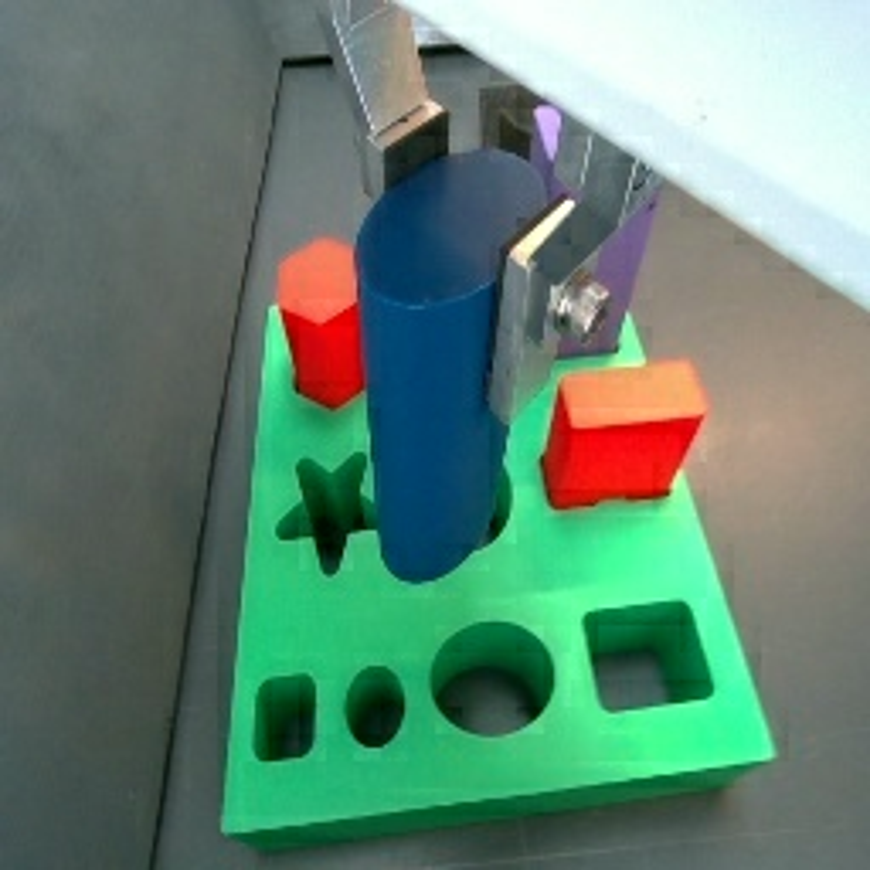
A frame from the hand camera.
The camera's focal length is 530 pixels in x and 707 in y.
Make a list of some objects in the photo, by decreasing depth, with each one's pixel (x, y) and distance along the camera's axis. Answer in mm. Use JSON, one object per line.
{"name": "purple block", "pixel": [623, 253], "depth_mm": 276}
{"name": "red hexagonal block", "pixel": [317, 300], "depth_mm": 274}
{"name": "green shape sorting board", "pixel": [616, 627], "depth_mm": 263}
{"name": "red hexagonal block", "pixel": [623, 433], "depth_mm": 239}

